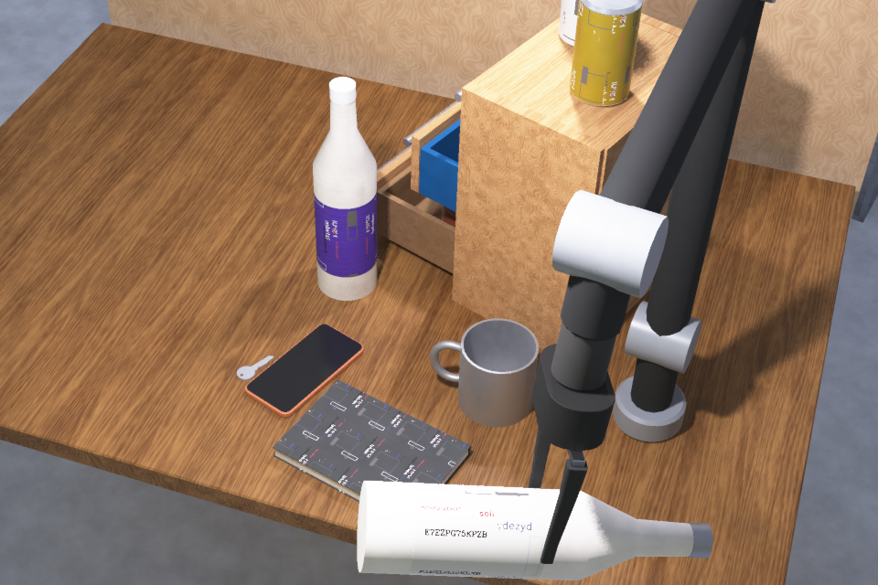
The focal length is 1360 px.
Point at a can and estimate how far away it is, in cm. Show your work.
Location: (604, 50)
Edges: (573, 48), (633, 55)
Span in the image = √((633 − 573)² + (55 − 48)²) = 60 px
Real span ≈ 6.4 cm
Depth = focal length × real span / span in the image = 1360 × 6.4 / 60 = 145.1 cm
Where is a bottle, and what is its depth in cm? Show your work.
Location: (345, 202)
Edges: (314, 188), (376, 188)
Span in the image = 376 − 314 = 62 px
Real span ≈ 7.4 cm
Depth = focal length × real span / span in the image = 1360 × 7.4 / 62 = 162.3 cm
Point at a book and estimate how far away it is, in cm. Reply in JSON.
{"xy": [368, 443], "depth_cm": 152.1}
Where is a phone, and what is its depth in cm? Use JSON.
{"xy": [304, 370], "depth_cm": 161.1}
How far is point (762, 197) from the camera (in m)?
1.888
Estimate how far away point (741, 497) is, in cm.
150.0
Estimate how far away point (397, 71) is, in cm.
209.6
